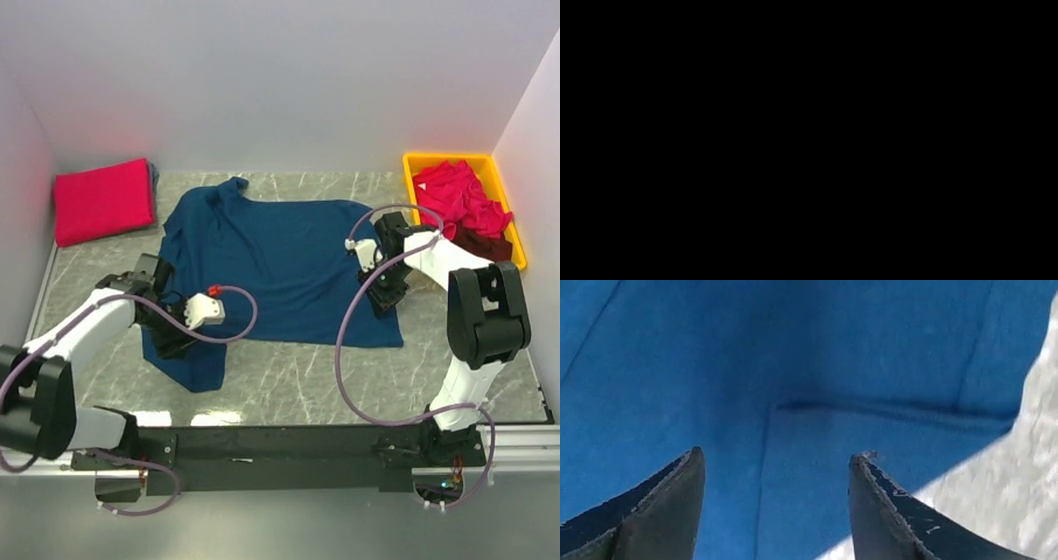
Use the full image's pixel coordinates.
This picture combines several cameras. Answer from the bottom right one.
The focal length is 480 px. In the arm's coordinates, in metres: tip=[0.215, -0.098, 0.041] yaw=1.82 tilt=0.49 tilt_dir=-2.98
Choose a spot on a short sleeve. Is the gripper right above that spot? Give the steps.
Short sleeve: pixel (1001, 321)
Spot straight below the gripper: (775, 421)
Error right in the picture ~ 0.081 m
Error up in the picture ~ 0.038 m
Picture right, in the arm's axes = (cos(yaw), sin(yaw)) = (cos(1.82), sin(1.82)) = (-0.247, 0.969)
Picture up, in the arm's axes = (-sin(yaw), cos(yaw)) = (-0.969, -0.247)
Move = error right * picture right + error up * picture up = 0.081 * (-0.247, 0.969) + 0.038 * (-0.969, -0.247) = (-0.057, 0.069) m
New position = tip + move = (0.215, -0.098) + (-0.057, 0.069) = (0.158, -0.029) m
Distance to move = sqrt((-0.057)**2 + 0.069**2) = 0.089 m
Lined up (within 0.02 m)? 0.089 >= 0.02, so no
